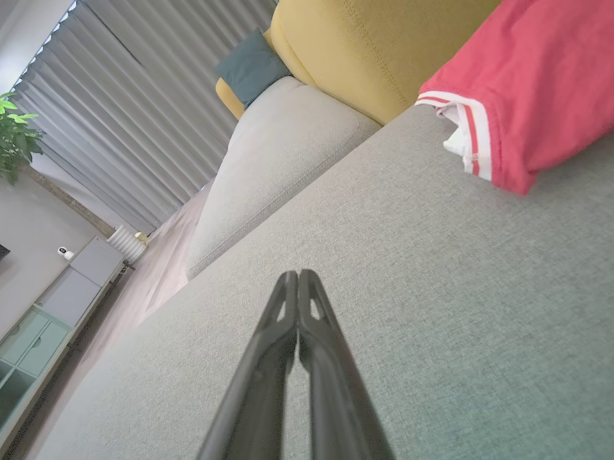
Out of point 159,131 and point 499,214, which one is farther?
point 159,131

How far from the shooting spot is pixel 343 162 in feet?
1.444

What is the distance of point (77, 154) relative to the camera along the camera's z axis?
3.604 meters

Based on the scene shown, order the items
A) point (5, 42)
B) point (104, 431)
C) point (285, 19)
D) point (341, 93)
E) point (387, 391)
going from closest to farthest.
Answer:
point (387, 391) → point (104, 431) → point (341, 93) → point (285, 19) → point (5, 42)

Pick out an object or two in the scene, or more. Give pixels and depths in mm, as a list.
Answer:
- cabinet (13, 345): 1811 mm
- garment (563, 84): 184 mm

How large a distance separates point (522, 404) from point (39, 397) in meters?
2.776

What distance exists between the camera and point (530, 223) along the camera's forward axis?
18.2 centimetres

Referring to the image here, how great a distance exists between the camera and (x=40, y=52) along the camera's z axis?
315.7 centimetres

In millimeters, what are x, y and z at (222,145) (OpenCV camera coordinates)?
(-997, -991, 3757)

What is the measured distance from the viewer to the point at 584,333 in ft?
0.437

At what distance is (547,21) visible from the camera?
8.22 inches

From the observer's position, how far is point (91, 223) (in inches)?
133.78

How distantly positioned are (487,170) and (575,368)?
0.113m

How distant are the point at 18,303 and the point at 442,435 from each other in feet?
10.479

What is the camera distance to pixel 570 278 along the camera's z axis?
0.151 metres

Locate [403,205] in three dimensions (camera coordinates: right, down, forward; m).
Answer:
(0.078, -0.020, 0.260)

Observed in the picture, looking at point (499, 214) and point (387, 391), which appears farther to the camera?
point (499, 214)

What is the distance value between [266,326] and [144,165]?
4.244m
